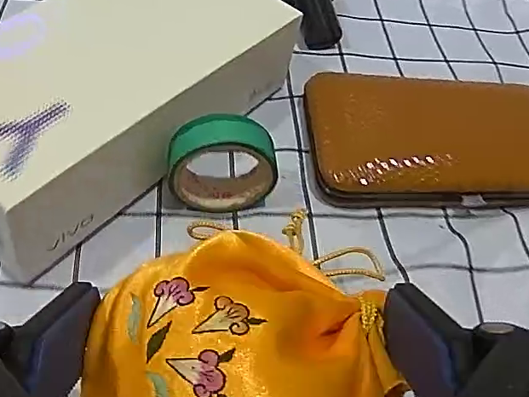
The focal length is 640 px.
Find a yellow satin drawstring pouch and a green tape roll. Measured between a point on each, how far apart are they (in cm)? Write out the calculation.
Yellow satin drawstring pouch: at (224, 359), depth: about 12.2 cm
Green tape roll: at (200, 135), depth: about 25.9 cm
Offset in the image plane: about 4.9 cm
Depth offset = 25.9 - 12.2 = 13.7 cm
Distance = sqrt(offset in the image plane^2 + depth offset^2) = sqrt(4.9^2 + 13.7^2) = 14.5 cm
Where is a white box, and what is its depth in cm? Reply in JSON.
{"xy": [39, 124], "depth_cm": 23.6}
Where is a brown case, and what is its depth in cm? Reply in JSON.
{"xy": [390, 140], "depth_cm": 30.4}
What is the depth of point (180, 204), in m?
0.288
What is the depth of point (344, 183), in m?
0.286
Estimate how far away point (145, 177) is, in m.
0.277
